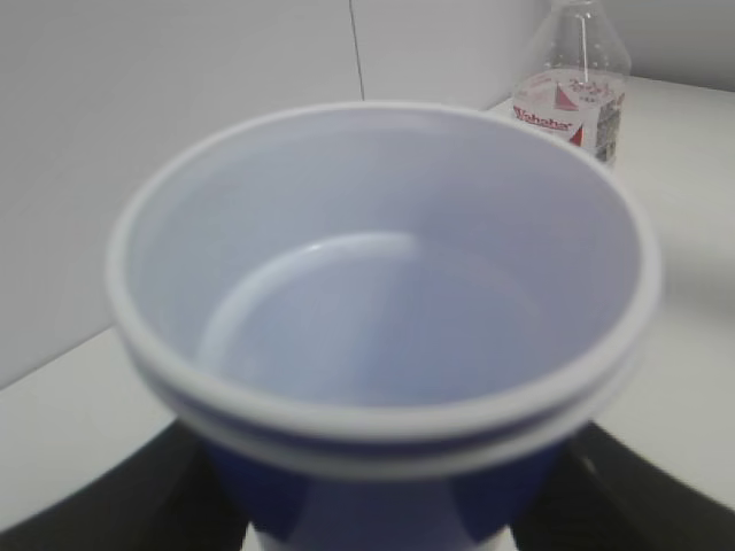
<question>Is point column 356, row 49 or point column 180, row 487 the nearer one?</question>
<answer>Point column 180, row 487</answer>
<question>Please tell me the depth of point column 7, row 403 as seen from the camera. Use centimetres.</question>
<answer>41.4 cm</answer>
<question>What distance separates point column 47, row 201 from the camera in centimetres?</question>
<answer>39.9 cm</answer>
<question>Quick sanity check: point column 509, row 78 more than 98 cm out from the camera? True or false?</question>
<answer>False</answer>
